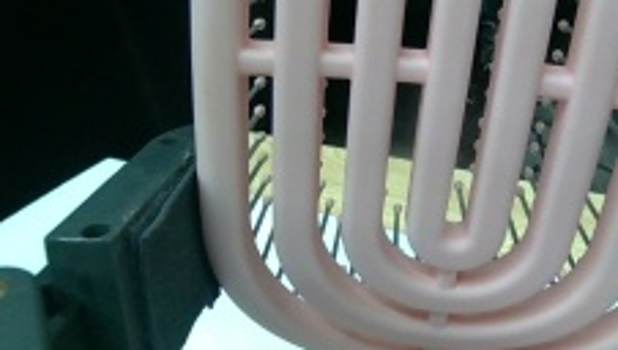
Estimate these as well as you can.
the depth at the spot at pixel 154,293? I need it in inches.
It's about 3.0 in away.

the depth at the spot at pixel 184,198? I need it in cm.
8.4 cm from the camera.

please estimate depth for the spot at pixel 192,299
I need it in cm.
It's roughly 8.8 cm from the lens.

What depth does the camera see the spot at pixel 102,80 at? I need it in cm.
Somewhere near 119.2 cm.

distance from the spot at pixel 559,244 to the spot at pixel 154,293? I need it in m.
I'd say 0.051 m.

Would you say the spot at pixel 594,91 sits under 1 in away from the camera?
Nope.

